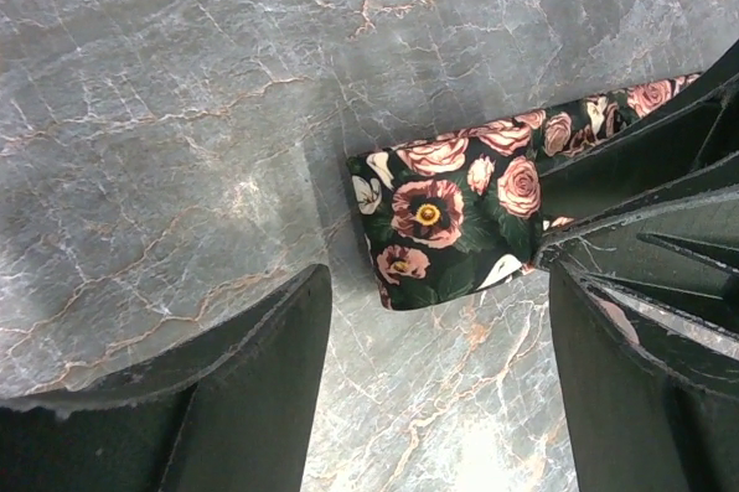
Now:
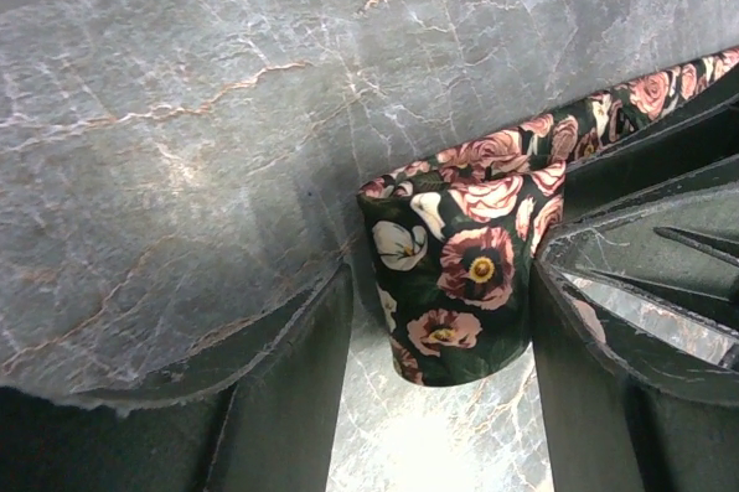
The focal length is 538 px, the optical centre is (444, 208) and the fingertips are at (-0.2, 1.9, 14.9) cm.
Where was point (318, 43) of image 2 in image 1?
[314, 62]
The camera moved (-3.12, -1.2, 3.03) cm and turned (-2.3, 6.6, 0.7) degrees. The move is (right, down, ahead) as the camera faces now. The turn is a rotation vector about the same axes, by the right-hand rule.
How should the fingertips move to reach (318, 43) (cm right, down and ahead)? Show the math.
Match in image 1: (314, 62)
Lens distortion: small
With the camera's turn undone = (314, 62) rotated by (2.3, -6.6, -0.7) degrees = (242, 35)
Disparity in x = 242 - 318 = -76 px
Pixels from centre = 242 - 444 = -202 px
Depth = (focal length * move right - pixels from centre * move ahead) / disparity = (538 * (-3.12) - (-202) * 3.03) / (-76) = (-1678.56 - (-612.06)) / (-76) = -1066.5 / (-76) = 14.0 cm
Right of the camera = (x - centre x) * depth / focal length = (318 - 444) * 14.0 / 538 = -3.3 cm
Down from the camera = (y - centre y) * depth / focal length = (43 - 208) * 14.0 / 538 = -4.3 cm
From the fingertips = (right, down, depth) - fingertips = (-3.3, -4.3, 14.0) - (-0.2, 1.9, 14.9) = (-3.1, -6.2, -0.9) cm
Would the fingertips close on that exact spot? no
